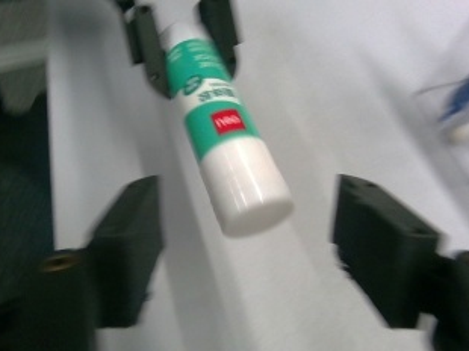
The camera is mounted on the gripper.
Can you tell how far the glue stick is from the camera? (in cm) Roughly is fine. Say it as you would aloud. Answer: Eleven centimetres
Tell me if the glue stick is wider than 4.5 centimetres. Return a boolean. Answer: False
